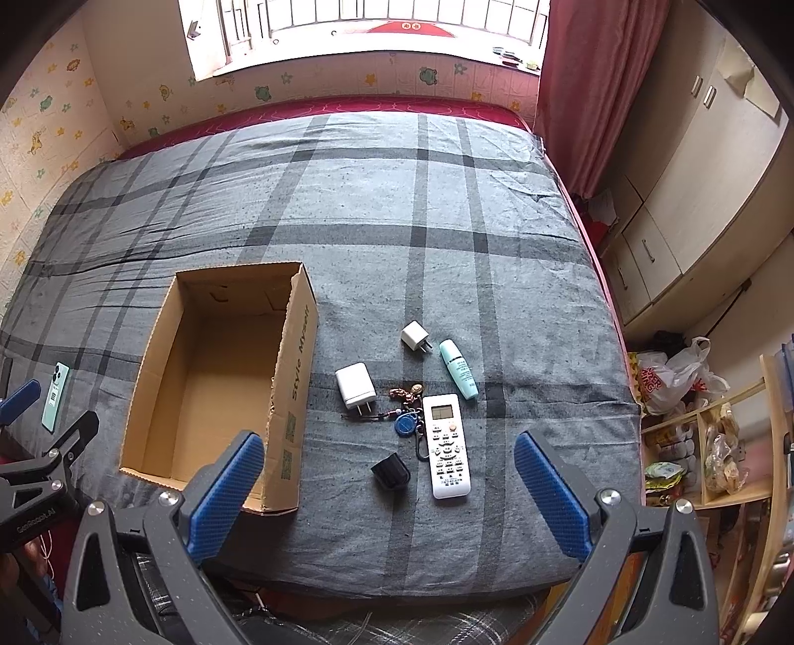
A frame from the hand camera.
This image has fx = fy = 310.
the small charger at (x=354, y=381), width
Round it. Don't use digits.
four centimetres

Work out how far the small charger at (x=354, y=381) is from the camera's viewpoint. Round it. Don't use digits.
forty centimetres

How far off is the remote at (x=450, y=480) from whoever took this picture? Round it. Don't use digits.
thirty-four centimetres

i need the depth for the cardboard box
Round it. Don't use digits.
forty-three centimetres

